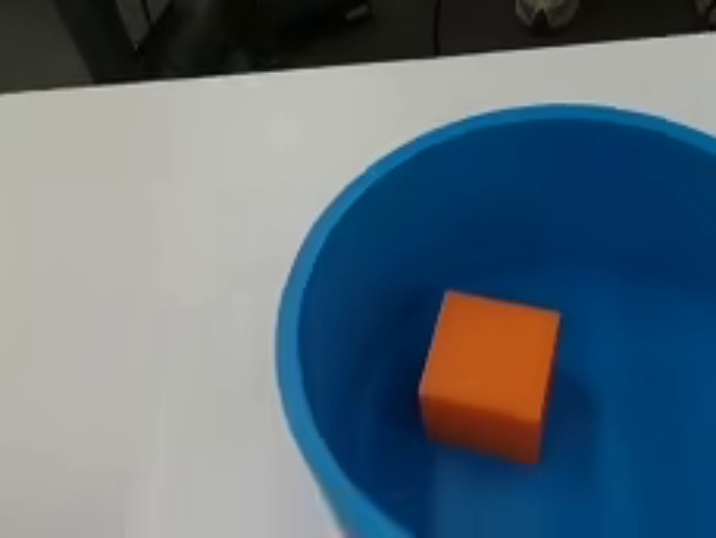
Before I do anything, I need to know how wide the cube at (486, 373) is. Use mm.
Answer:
Looks like 43 millimeters.
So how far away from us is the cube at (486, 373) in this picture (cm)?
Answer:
Estimated at 32.8 centimeters.
